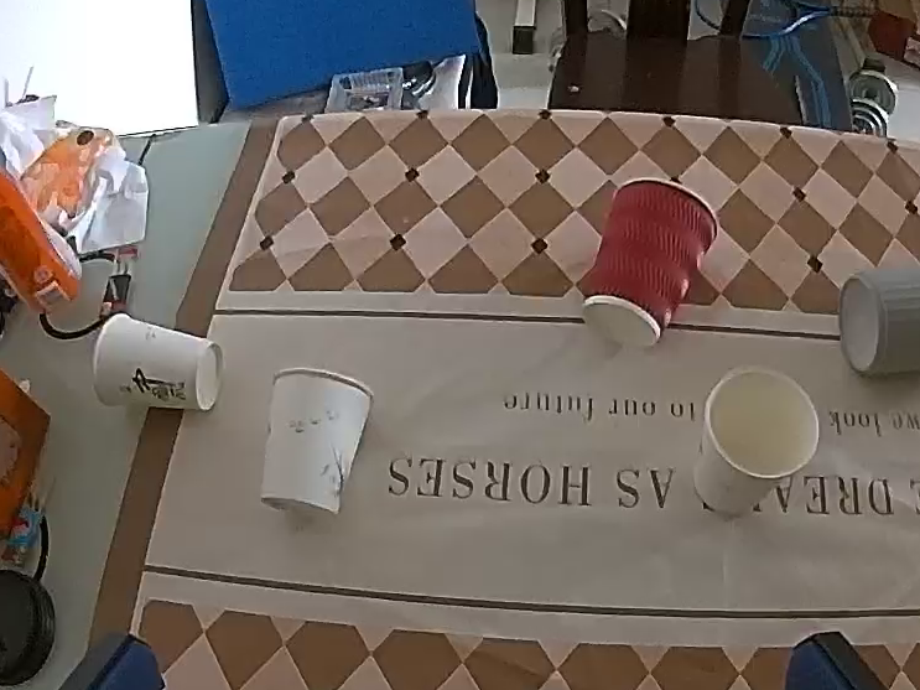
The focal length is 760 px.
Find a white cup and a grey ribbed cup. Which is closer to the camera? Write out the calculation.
White cup: at (157, 364), depth ≈ 54.5 cm
Grey ribbed cup: at (911, 315), depth ≈ 49.3 cm
Comparison: 49.3 < 54.5
Answer: grey ribbed cup
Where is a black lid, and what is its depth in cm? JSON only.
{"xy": [6, 627], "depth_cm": 48.8}
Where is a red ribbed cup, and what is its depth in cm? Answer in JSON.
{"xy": [644, 260], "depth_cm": 54.1}
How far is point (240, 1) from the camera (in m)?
1.089
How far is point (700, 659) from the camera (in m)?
0.469
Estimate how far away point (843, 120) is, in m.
1.550
